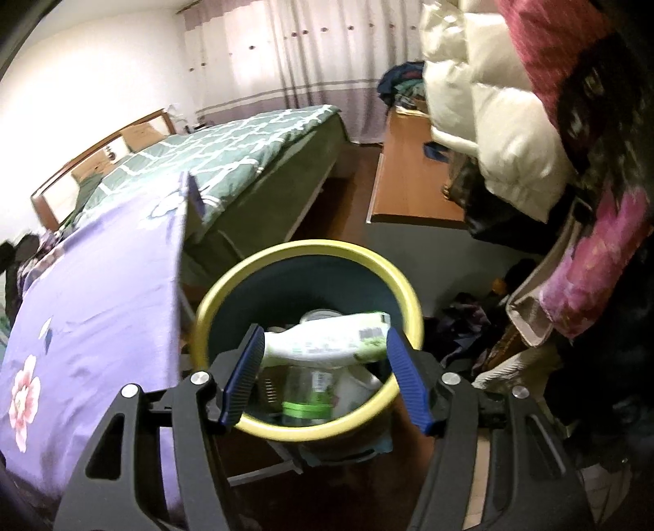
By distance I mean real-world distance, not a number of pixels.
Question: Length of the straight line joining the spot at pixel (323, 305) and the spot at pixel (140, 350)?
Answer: 236 millimeters

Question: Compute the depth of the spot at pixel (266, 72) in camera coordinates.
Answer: 2241 millimeters

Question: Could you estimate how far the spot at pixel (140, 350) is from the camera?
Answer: 166 millimeters

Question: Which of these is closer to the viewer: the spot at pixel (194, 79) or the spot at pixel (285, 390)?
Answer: the spot at pixel (285, 390)

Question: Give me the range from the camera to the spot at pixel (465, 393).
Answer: 63 millimeters

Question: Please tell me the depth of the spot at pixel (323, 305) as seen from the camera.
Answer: 340 millimeters

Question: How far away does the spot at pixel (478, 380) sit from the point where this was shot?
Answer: 332 millimeters

